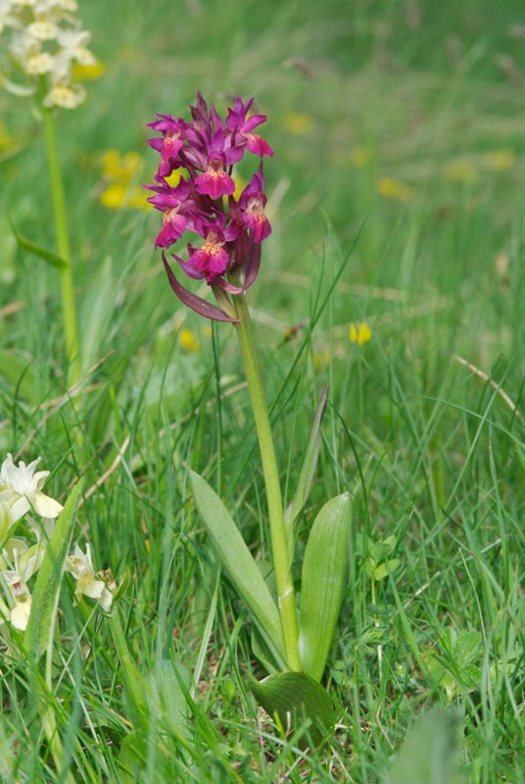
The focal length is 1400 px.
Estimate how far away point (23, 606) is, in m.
0.379
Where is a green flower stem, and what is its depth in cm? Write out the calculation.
Position in the image: (268, 482)
Endpoints: (242, 294), (298, 667)
Size in pixels = √((298 - 242)² + (667 - 294)²) = 377 px
Physical size ≈ 10.6 cm
Distance from the camera = focal length × physical size / size in pixels = 1400 × 10.6 / 377 = 39.4 cm
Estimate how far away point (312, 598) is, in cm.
40.0
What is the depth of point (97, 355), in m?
0.571
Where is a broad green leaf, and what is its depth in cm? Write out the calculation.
Position in the image: (240, 564)
Endpoints: (193, 472), (285, 668)
Size in pixels = √((285 - 193)² + (668 - 472)²) = 217 px
Physical size ≈ 6.2 cm
Distance from the camera = focal length × physical size / size in pixels = 1400 × 6.2 / 217 = 40.0 cm
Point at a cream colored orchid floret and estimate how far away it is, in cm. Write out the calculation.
Position in the image: (88, 578)
Endpoints: (74, 546), (108, 612)
Size in pixels = √((108 - 74)² + (612 - 546)²) = 74 px
Physical size ≈ 2.0 cm
Distance from the camera = focal length × physical size / size in pixels = 1400 × 2.0 / 74 = 37.8 cm
